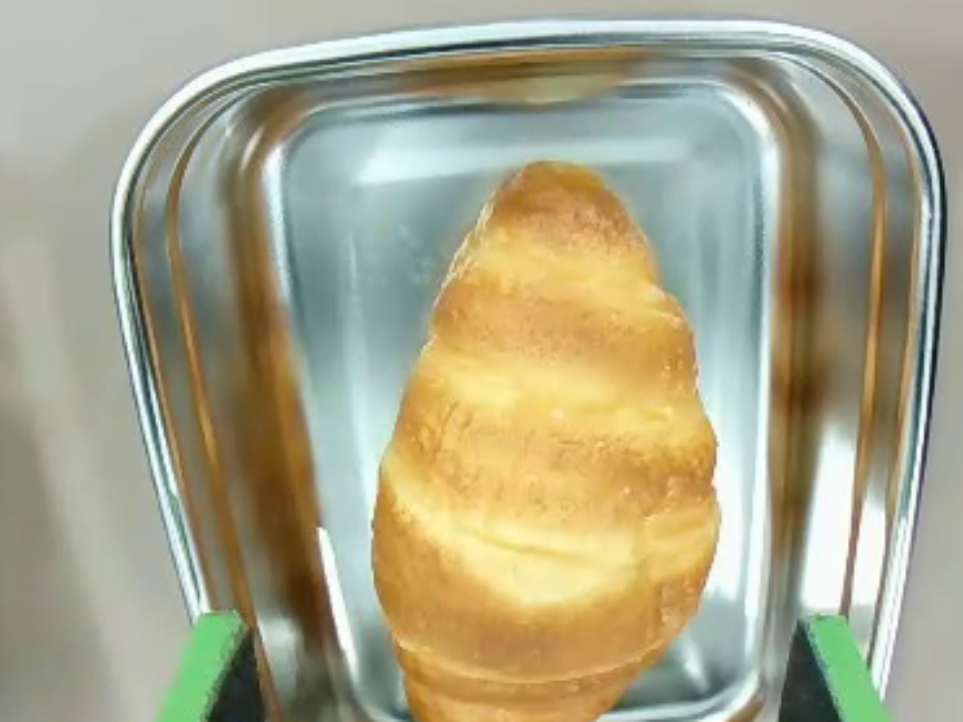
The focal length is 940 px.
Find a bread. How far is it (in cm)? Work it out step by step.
Position in the image: (548, 505)
Endpoints: (380, 477), (712, 477)
Size in the image = 712 - 380 = 332 px
Actual size ≈ 6.1 cm
Distance from the camera = focal length * actual size / size in the image = 940 * 6.1 / 332 = 17.3 cm
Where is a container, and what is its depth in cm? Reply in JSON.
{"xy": [299, 193], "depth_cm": 18.5}
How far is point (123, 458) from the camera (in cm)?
20.8
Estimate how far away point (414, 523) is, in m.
0.166
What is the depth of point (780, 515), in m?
0.205
